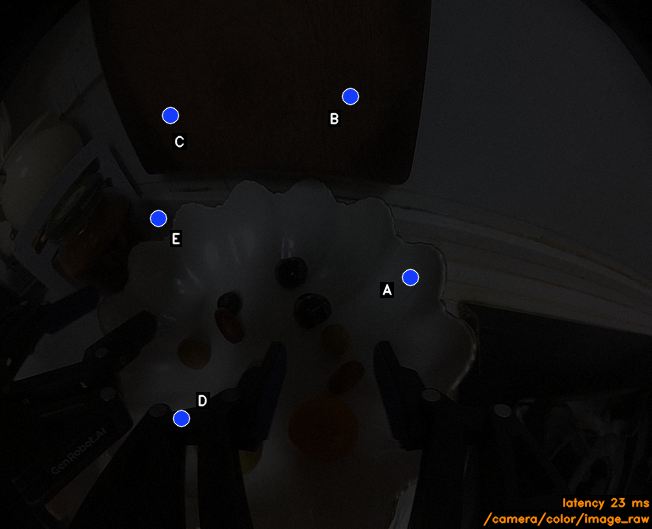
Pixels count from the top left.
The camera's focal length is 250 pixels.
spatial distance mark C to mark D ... 21.3 centimeters.
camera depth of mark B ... 11.5 centimeters.
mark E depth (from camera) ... 29.8 centimeters.
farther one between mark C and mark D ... Mark C.
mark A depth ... 17.5 centimeters.
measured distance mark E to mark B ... 31.9 centimeters.
